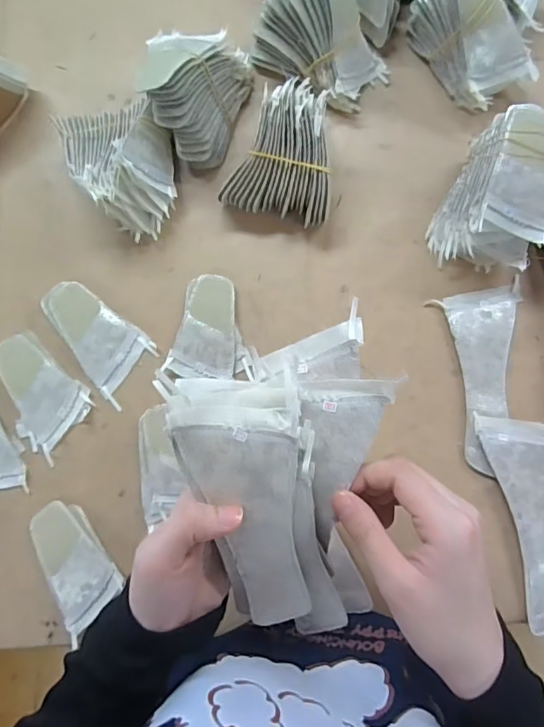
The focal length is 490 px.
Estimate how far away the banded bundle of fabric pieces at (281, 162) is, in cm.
43.3
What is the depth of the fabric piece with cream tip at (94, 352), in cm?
43.4
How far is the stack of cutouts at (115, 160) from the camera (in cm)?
42.8
